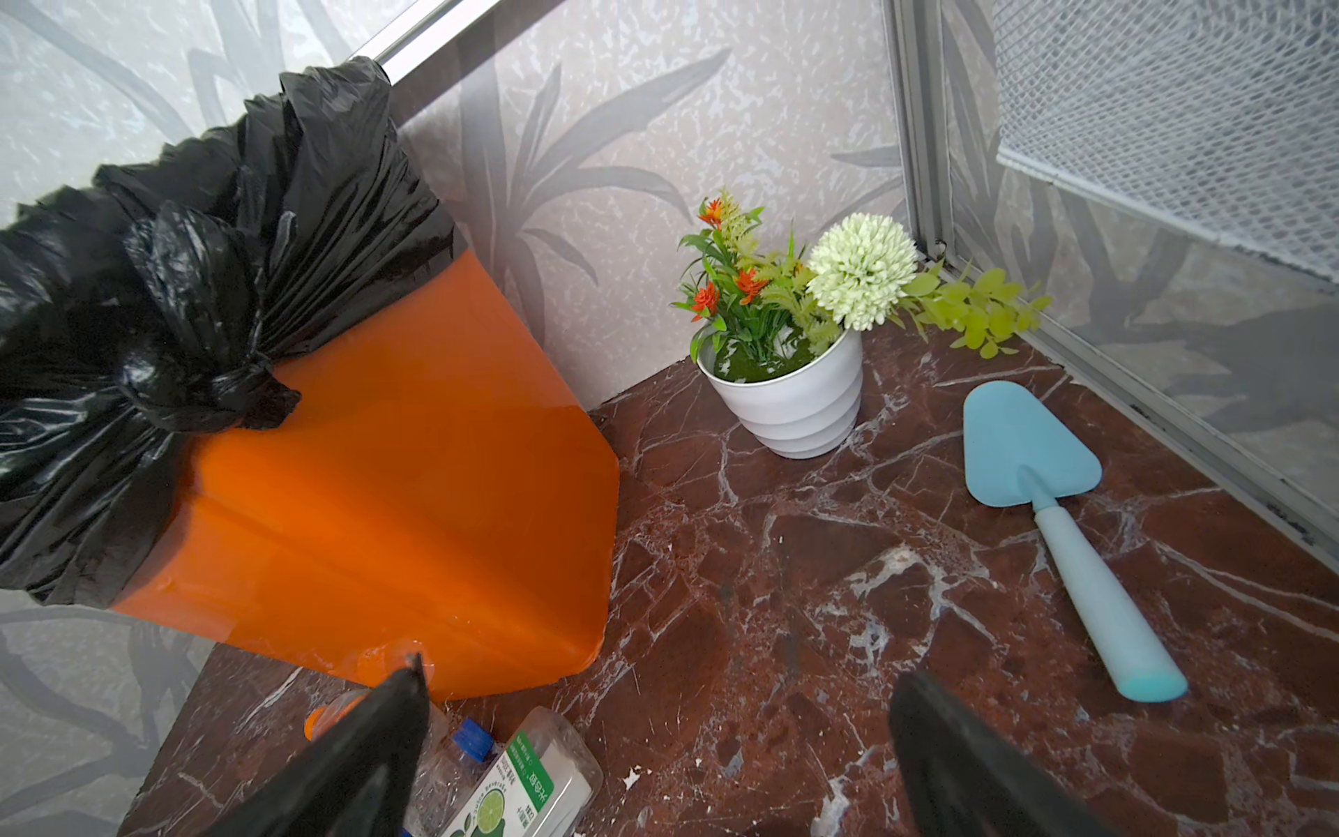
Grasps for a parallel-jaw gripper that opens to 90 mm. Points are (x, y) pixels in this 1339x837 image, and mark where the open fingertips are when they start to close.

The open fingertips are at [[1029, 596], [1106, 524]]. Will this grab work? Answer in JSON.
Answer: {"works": true}

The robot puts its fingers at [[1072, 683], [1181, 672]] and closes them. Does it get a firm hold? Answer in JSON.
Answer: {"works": false, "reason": "off_balance"}

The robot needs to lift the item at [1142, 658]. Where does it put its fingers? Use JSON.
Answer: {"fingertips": [[1013, 522], [1094, 522]]}

